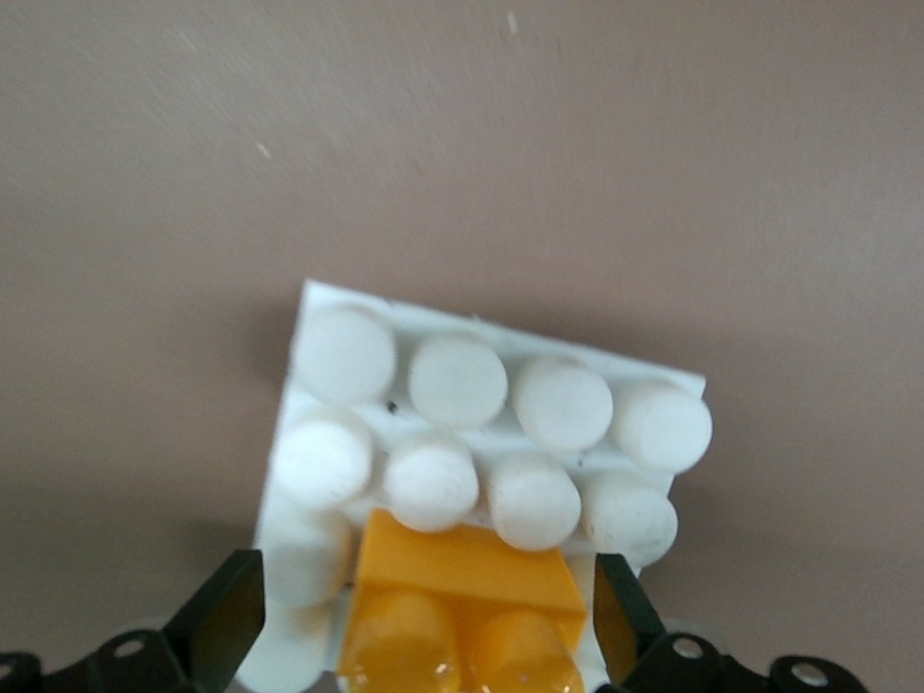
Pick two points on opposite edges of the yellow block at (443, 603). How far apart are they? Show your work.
True size ≈ 6.2 cm
Edge pixels: (352, 600), (584, 609)
Size in pixels = √((584 − 352)² + (609 − 600)²) = 232 px
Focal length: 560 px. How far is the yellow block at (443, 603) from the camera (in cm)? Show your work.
Distance from the camera = focal length × true size ÷ size in pixels = 560 × 6.2 ÷ 232 = 15.0 cm
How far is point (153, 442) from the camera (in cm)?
17.6
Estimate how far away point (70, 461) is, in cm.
17.4
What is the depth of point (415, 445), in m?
0.163
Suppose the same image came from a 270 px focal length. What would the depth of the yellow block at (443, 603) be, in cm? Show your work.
Distance from the camera = focal length × true size ÷ size in pixels = 270 × 6.2 ÷ 232 = 7.2 cm
